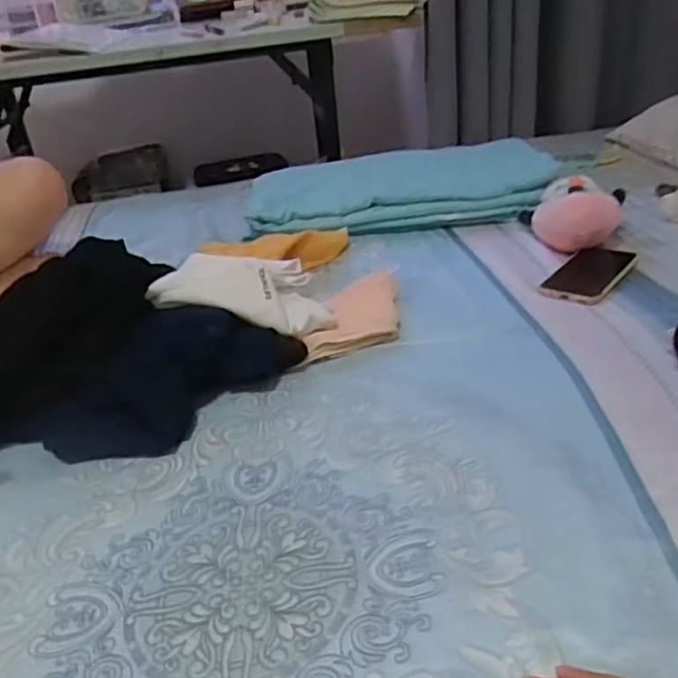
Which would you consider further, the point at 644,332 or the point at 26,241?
the point at 26,241

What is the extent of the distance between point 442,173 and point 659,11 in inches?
27.24

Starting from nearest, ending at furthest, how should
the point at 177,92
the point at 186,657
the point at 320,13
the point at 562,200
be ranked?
the point at 186,657 < the point at 562,200 < the point at 320,13 < the point at 177,92

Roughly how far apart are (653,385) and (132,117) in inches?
82.20

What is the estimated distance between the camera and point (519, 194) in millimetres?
1005

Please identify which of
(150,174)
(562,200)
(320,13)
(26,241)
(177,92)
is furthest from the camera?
(177,92)

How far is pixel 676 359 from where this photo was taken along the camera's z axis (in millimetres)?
667

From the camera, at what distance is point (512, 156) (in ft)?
3.585

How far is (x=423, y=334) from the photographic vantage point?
0.757m

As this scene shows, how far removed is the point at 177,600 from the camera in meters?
0.486

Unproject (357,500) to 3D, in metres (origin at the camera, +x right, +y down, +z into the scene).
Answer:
(0.016, 0.133, 0.554)

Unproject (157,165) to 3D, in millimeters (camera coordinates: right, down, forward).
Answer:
(-545, -522, 2018)

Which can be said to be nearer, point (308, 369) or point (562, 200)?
point (308, 369)

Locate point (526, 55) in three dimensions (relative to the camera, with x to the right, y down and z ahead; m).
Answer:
(0.380, -0.576, 1.365)

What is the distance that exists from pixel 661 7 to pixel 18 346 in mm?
1377

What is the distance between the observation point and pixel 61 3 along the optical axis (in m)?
1.673

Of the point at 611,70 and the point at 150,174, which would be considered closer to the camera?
the point at 611,70

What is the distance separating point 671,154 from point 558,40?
0.378 meters

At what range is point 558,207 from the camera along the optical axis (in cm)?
90.5

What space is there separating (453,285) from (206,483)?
40.6cm

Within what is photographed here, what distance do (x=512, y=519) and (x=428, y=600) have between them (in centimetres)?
9.8

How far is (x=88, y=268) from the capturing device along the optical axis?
2.370ft

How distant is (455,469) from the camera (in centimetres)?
57.6
